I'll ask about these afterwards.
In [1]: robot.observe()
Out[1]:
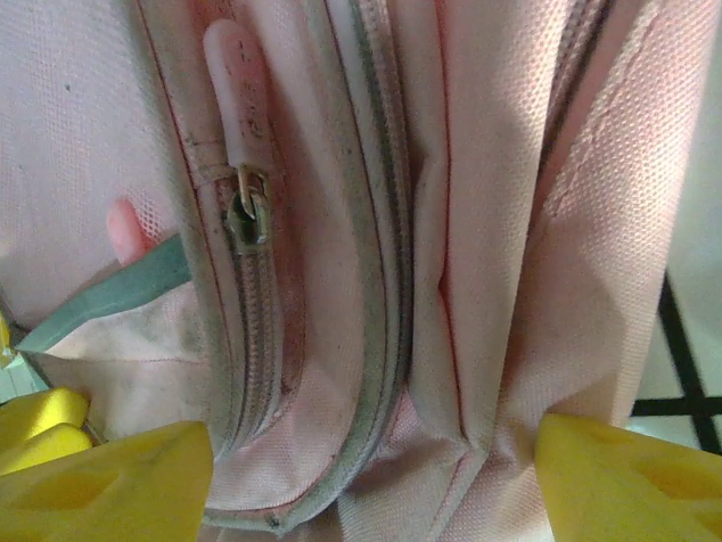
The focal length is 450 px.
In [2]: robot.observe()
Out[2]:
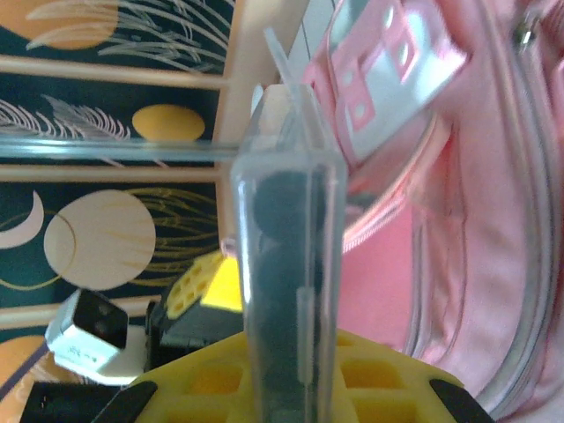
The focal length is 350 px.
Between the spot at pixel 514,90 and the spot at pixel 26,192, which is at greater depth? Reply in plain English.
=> Between the spot at pixel 514,90 and the spot at pixel 26,192, the more distant from the lens is the spot at pixel 26,192.
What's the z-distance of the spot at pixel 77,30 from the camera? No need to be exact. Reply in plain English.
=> In this image, the depth of the spot at pixel 77,30 is roughly 619 millimetres.
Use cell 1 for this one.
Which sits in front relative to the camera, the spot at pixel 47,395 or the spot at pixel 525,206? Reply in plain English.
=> Checking the spot at pixel 47,395 against the spot at pixel 525,206, the one with less depth is the spot at pixel 525,206.
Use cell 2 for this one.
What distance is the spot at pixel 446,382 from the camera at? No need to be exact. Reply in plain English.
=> The spot at pixel 446,382 has a depth from the camera of 61 millimetres.
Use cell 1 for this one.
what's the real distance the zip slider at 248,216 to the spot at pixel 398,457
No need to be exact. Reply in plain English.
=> The zip slider at 248,216 and the spot at pixel 398,457 sit about 74 millimetres from each other.
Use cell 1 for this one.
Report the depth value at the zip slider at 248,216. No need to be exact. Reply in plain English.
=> The range from the camera to the zip slider at 248,216 is 99 millimetres.
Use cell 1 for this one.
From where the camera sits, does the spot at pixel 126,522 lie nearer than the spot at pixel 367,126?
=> Yes.
